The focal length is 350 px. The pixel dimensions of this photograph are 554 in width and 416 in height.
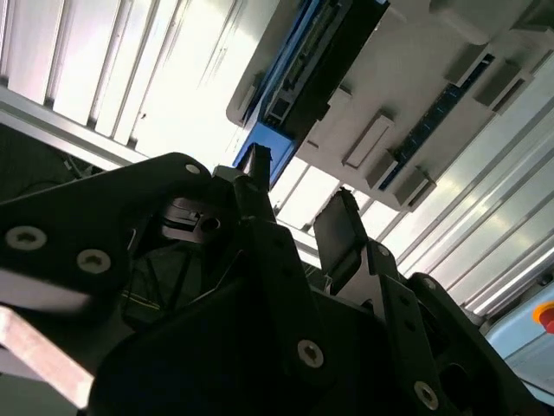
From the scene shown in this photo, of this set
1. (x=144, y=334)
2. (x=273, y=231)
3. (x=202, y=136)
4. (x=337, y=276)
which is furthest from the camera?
(x=202, y=136)

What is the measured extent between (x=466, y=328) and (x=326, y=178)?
256 millimetres

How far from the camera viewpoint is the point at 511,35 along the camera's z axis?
27.0 cm

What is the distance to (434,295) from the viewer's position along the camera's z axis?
0.109 m

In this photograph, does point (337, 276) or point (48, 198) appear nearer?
point (48, 198)

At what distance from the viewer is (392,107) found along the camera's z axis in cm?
30.0

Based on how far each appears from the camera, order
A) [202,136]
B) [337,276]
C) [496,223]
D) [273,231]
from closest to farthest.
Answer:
[273,231], [337,276], [202,136], [496,223]

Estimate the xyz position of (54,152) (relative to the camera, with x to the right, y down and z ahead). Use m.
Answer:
(-0.787, -0.193, 1.210)

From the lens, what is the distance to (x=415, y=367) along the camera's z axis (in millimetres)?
72

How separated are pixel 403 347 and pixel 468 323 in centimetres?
4.0

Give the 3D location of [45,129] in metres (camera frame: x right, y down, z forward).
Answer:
(-0.220, -0.074, 0.325)

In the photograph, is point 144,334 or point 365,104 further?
point 365,104

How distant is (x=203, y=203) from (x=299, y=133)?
76 millimetres

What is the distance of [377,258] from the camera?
0.113 m

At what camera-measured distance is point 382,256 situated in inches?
4.56

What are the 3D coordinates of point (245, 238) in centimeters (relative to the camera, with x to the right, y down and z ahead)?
(-0.8, 0.8, 8.9)

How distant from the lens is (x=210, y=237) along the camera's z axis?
108 millimetres

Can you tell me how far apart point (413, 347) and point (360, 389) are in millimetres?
18

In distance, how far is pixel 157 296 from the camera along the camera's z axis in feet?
3.935

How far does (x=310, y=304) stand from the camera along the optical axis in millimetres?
74

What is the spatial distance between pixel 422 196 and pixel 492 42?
0.137m

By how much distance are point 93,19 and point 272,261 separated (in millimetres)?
297

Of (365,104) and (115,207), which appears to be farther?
(365,104)
